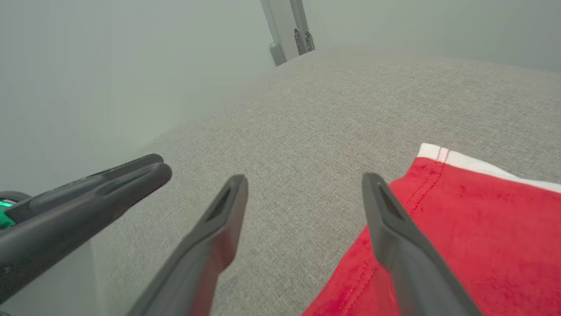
Looking from the camera, how much further away is the spot at pixel (27, 133) than the spot at pixel (246, 135) (meters)?
Answer: About 0.254 m.
Order the spot at pixel (288, 96) and the spot at pixel (288, 232) by distance to the camera: which is closest?
Answer: The spot at pixel (288, 232).
In this picture, how far from the camera is the spot at pixel (117, 101) (meters)?
Answer: About 0.708 m.
In three-dimensional space, how far apart are the spot at pixel (288, 232) and the spot at pixel (246, 135) (meters)?
Answer: About 0.158 m.
